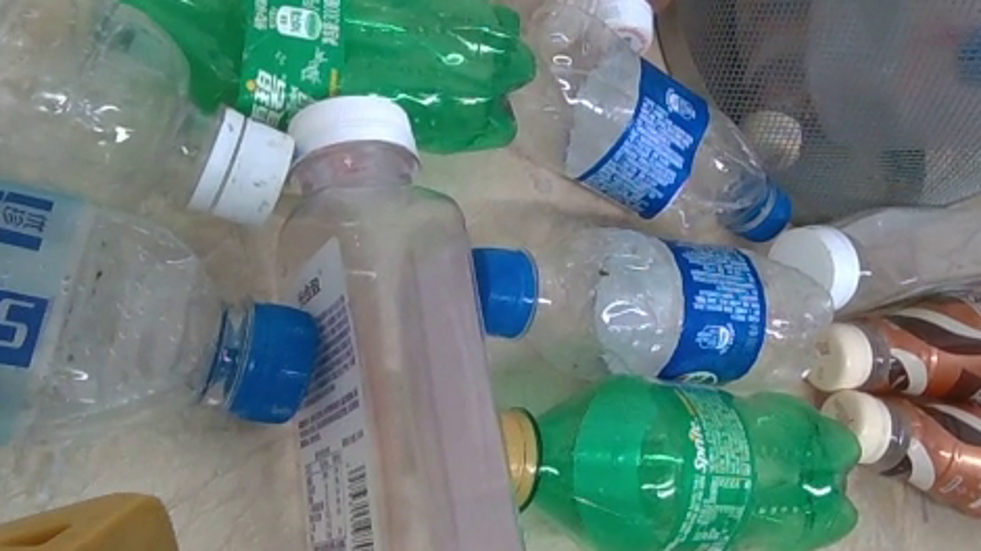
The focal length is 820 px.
To correct an aim that landed on the white cap located at (243, 178) when the green Sprite bottle located at (654, 470) was the target, which way in the image should it move, right or left?
Answer: right
Suppose another picture is butted against this photo's right edge. Is the green Sprite bottle located at (654, 470) nearer that shared border than the opposite edge?
Answer: yes
Suppose the white cap located at (243, 178) gets nudged to the left in the picture; would it end up more centred?
Answer: no
A curtain is lowered over the photo from its top edge. Which of the white cap located at (243, 178) or the green Sprite bottle located at (654, 470) gets covered first?
Answer: the white cap
